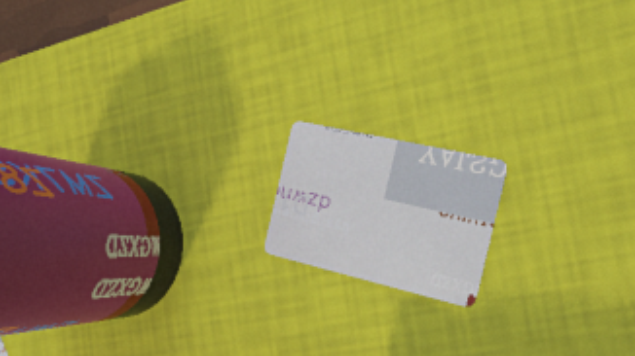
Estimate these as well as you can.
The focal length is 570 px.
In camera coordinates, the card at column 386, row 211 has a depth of 214 mm.
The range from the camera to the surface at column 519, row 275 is 192 mm.
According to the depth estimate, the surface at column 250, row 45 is 247 mm from the camera.
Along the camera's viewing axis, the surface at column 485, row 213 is 199 mm out.
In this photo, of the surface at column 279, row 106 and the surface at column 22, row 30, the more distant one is the surface at column 22, row 30.
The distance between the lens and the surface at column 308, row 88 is 234 mm.
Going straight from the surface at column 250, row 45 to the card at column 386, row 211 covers 91 mm.
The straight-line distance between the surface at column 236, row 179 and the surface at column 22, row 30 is 138 mm.
